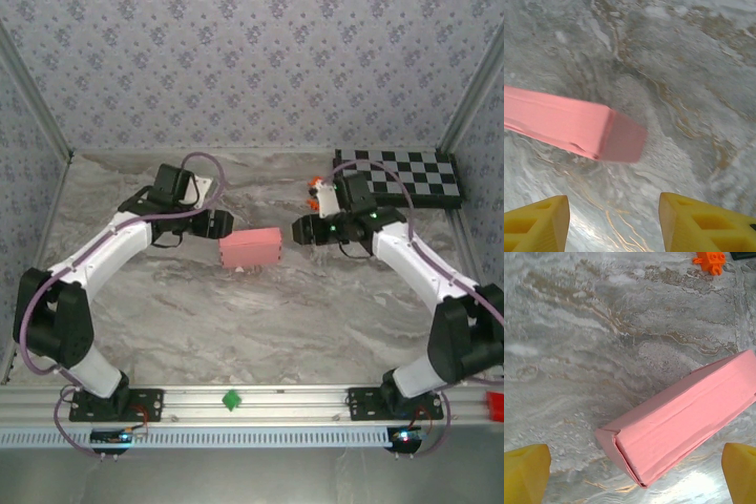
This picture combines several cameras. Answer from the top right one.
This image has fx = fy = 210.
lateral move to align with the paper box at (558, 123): 4.6 centimetres left.
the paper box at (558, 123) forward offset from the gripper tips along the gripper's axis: 9.0 centimetres.
